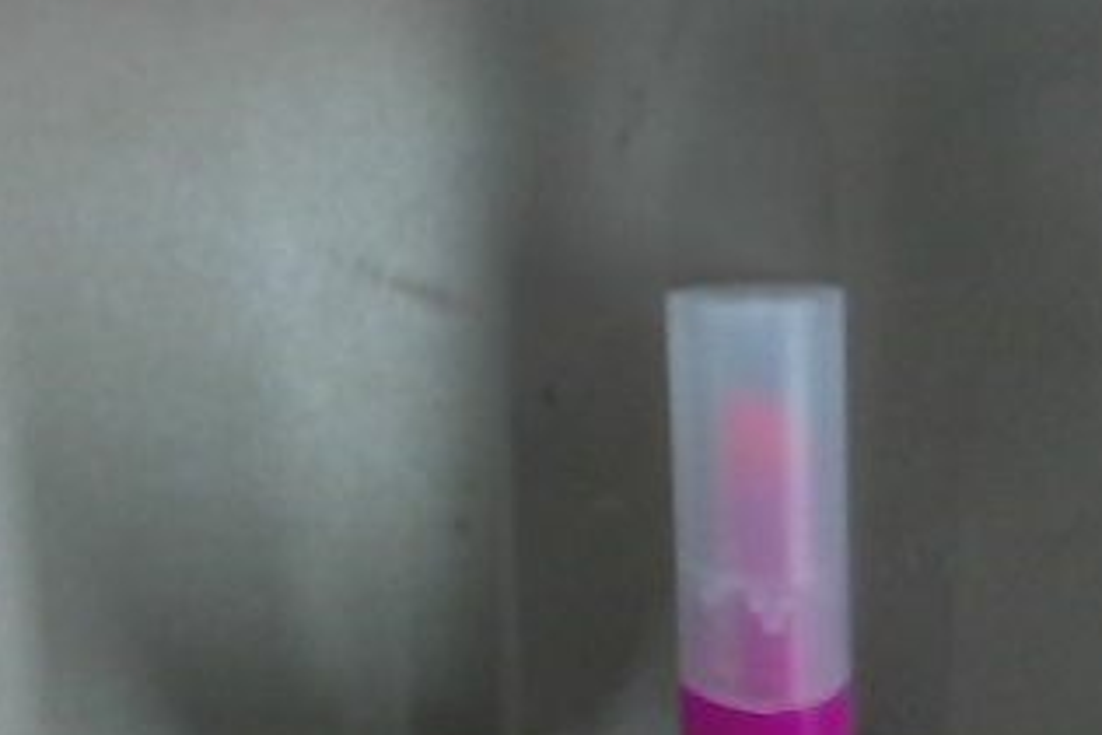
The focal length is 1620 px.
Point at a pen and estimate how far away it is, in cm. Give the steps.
Position in the image: (760, 495)
Edge pixels: (683, 703), (847, 700)
Apparent span = √((847 − 683)² + (703 − 700)²) = 164 px
Real span ≈ 1.5 cm
Distance from the camera = focal length × real span / apparent span = 1620 × 1.5 / 164 = 14.8 cm
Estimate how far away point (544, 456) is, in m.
0.150
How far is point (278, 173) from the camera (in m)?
0.148
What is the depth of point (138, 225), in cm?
14.8
